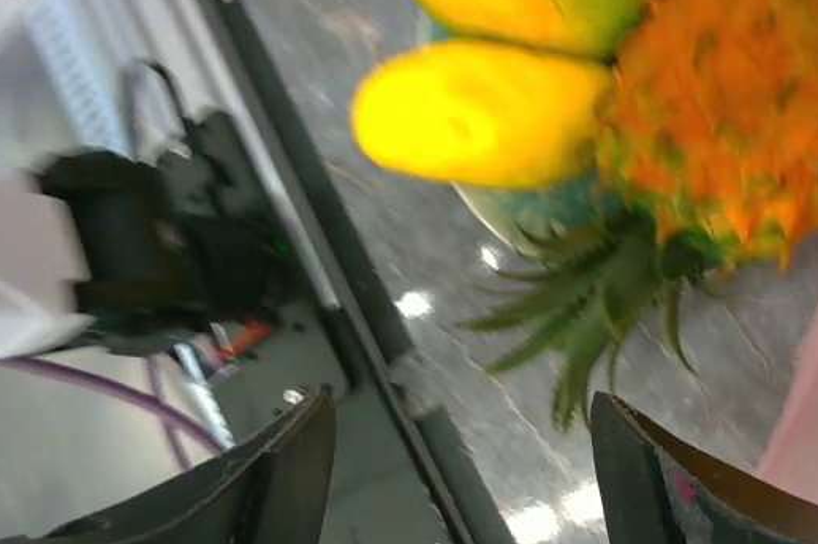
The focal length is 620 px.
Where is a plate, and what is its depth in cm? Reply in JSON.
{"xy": [516, 211], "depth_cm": 30.4}
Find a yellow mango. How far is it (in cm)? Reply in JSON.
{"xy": [473, 106], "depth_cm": 25.3}
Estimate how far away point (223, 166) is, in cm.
38.1
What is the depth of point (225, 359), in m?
0.399
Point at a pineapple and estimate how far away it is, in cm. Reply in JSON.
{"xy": [742, 114], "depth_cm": 18.8}
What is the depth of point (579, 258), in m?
0.240
